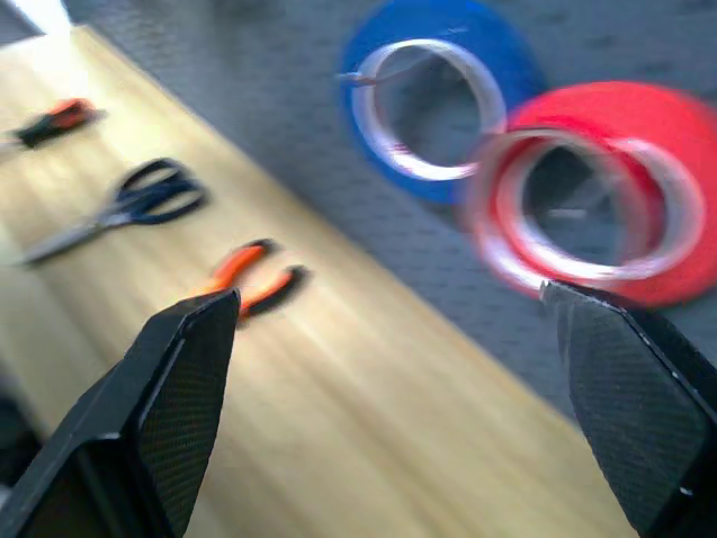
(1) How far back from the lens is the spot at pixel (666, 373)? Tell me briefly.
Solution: I'd say 64 mm.
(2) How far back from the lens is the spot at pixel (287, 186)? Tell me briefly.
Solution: I'd say 464 mm.
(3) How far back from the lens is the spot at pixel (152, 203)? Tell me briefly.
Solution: I'd say 451 mm.
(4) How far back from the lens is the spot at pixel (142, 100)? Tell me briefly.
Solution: I'd say 553 mm.
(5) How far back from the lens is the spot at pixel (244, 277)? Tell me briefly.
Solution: I'd say 411 mm.
